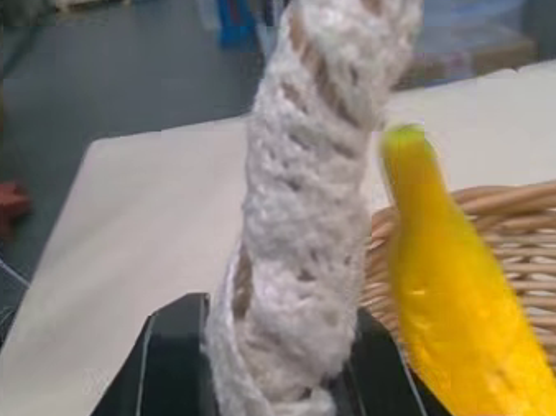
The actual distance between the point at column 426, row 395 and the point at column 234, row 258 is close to 2.5 cm.
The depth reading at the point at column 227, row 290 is 6.5 cm.
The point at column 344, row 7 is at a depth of 6.4 cm.
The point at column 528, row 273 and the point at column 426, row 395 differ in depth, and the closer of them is the point at column 426, row 395.
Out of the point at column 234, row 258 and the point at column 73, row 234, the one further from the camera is the point at column 73, row 234.
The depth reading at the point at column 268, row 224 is 6.3 cm.
